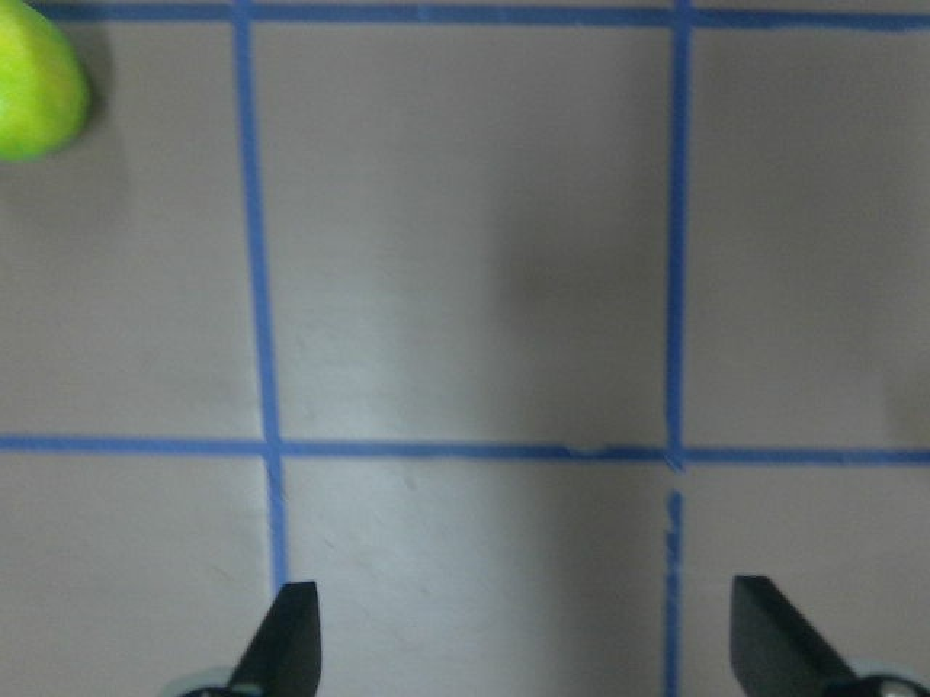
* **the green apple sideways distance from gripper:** Left by 21.6 centimetres
